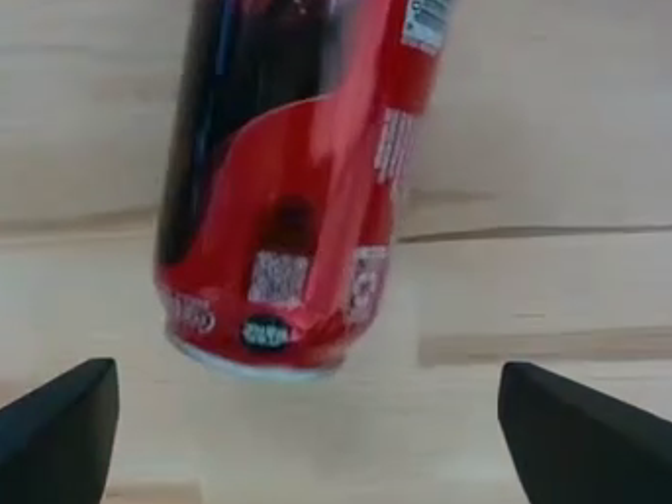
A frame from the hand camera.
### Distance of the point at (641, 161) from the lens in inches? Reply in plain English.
The distance from the camera to the point at (641, 161) is 8.4 inches.

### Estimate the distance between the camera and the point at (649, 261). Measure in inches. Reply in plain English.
The depth of the point at (649, 261) is 8.6 inches.

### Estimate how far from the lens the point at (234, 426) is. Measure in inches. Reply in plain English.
The point at (234, 426) lies at roughly 9.0 inches from the camera.

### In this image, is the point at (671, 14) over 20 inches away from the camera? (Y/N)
N

